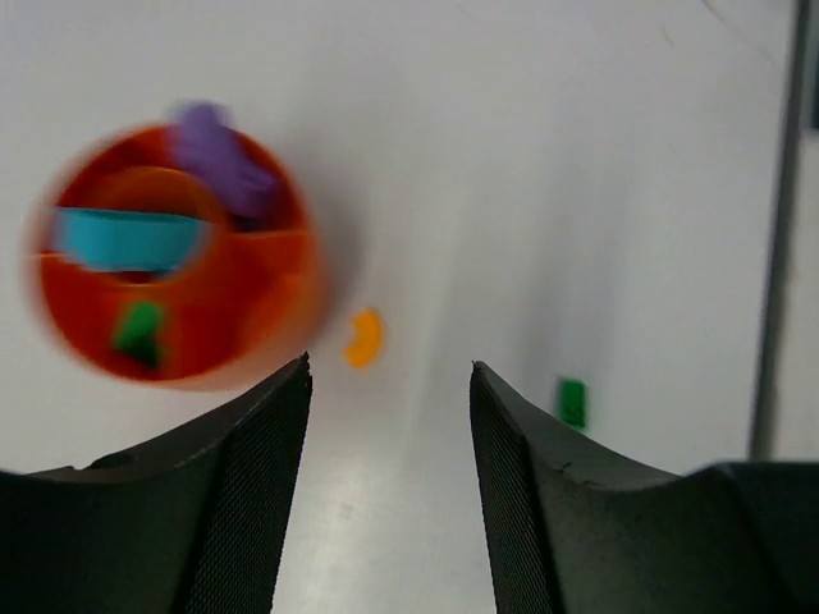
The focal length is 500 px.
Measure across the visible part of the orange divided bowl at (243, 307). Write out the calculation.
Real size ≈ 10.4 cm
Opposite edges: (169, 381), (190, 175)
Apparent size = √((190 − 169)² + (381 − 175)²) = 207 px
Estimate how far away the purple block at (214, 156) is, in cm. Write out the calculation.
Real size ≈ 7.0 cm
Opposite edges: (179, 110), (261, 216)
Apparent size = √((261 − 179)² + (216 − 110)²) = 134 px
Distance from the camera = focal length × real size ÷ apparent size = 500 × 7.0 ÷ 134 = 26.1 cm
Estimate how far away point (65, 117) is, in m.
0.395
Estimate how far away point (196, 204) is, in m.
0.255
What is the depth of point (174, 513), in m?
0.066
